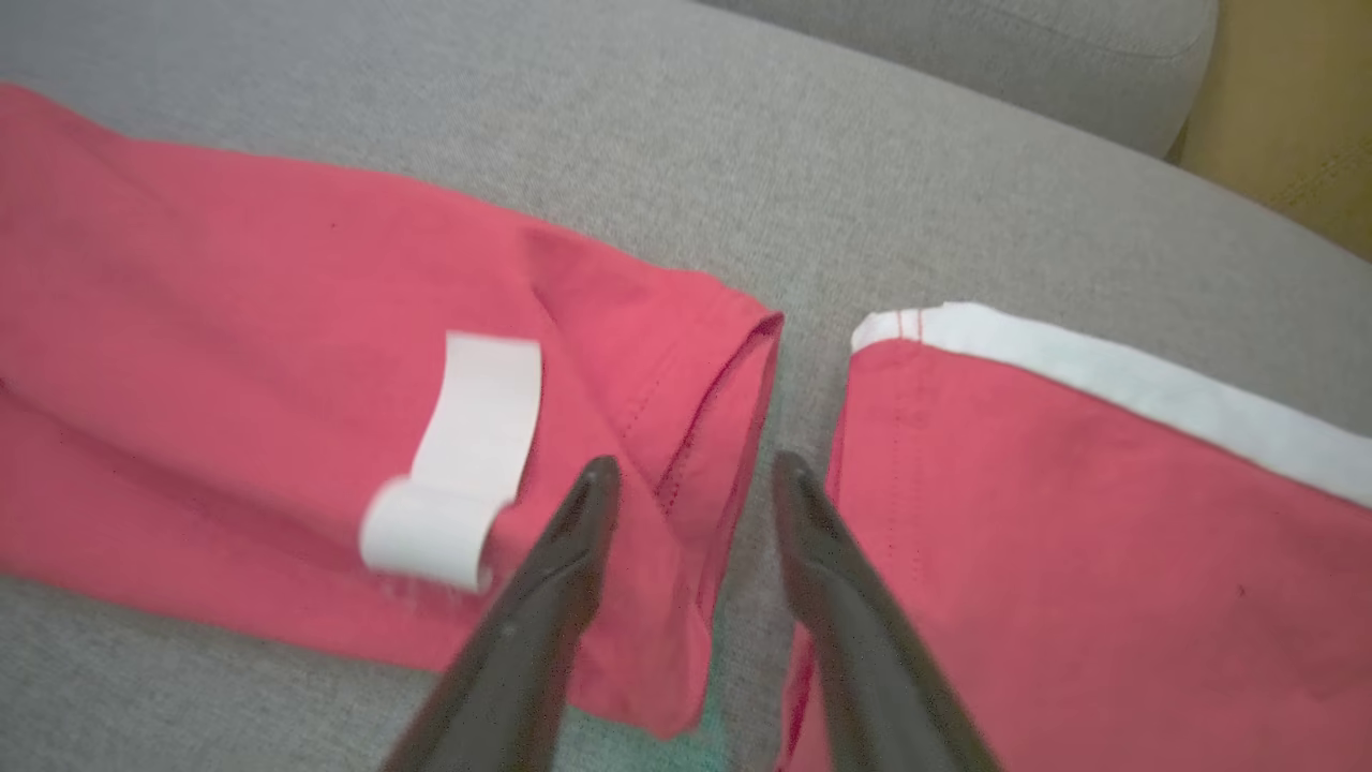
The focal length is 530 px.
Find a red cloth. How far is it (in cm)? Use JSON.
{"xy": [240, 287], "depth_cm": 14.3}
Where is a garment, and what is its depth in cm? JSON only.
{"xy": [1107, 516], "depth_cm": 11.5}
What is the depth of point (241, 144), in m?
0.17
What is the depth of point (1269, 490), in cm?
11.9
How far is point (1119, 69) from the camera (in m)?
0.29
